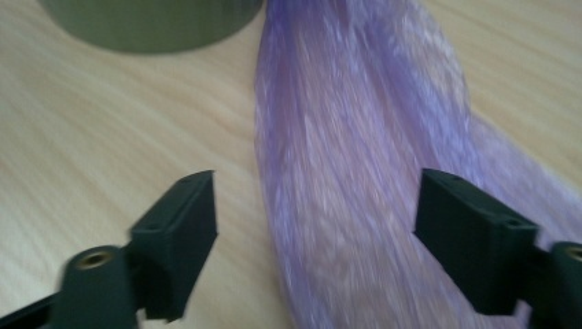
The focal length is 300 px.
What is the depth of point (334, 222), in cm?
13.9
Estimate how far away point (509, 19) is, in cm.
26.5
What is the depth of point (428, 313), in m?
0.12
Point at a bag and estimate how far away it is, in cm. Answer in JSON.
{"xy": [357, 180], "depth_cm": 15.7}
